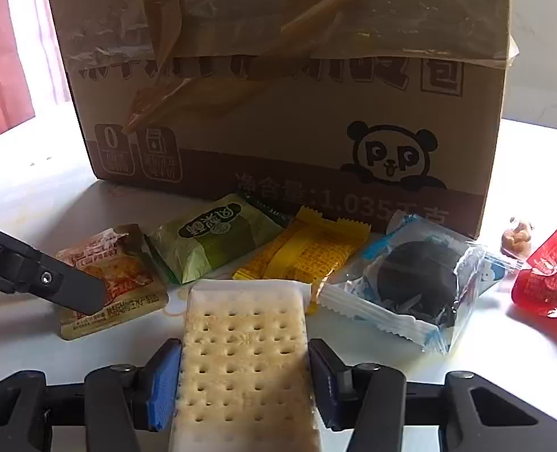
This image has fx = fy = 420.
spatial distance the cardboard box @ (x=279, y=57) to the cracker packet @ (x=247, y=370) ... 5.7 inches
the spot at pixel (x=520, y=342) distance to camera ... 6.5 inches
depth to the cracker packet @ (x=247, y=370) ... 4.8 inches
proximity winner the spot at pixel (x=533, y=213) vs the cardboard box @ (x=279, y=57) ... the cardboard box @ (x=279, y=57)
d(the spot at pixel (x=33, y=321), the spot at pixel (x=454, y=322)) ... 8.0 inches
